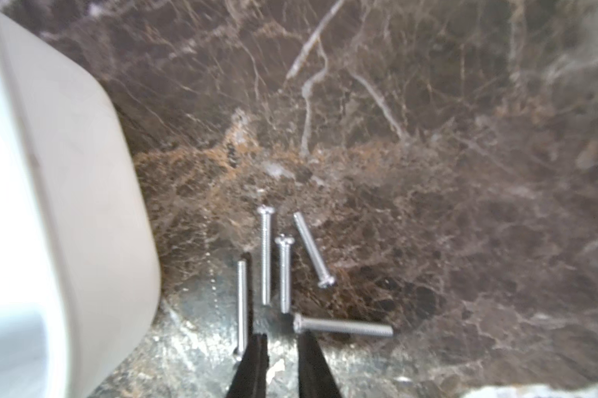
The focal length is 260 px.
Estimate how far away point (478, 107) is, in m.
0.11
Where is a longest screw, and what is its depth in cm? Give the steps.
Pixel: (266, 210)
Edges: (266, 205), (266, 305)
Apparent size = 305 - 205 = 100 px
True size ≈ 4.3 cm
Distance from the camera = focal length × true size / apparent size = 260 × 4.3 / 100 = 11.2 cm
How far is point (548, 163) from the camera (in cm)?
10.7
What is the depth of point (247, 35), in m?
0.12
